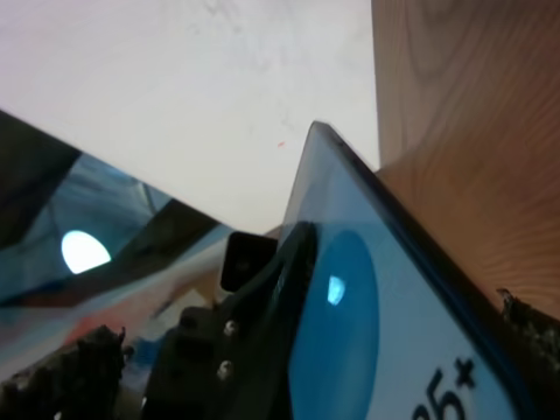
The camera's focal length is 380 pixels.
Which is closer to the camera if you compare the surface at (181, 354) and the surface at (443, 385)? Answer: The surface at (443, 385) is closer to the camera.
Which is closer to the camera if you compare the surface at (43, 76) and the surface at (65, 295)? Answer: The surface at (43, 76) is closer to the camera.
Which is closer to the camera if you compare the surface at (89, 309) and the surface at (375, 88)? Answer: The surface at (375, 88) is closer to the camera.
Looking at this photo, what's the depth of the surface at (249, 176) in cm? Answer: 63.9 centimetres from the camera.
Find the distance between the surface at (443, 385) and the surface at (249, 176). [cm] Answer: Roughly 59.8 centimetres.
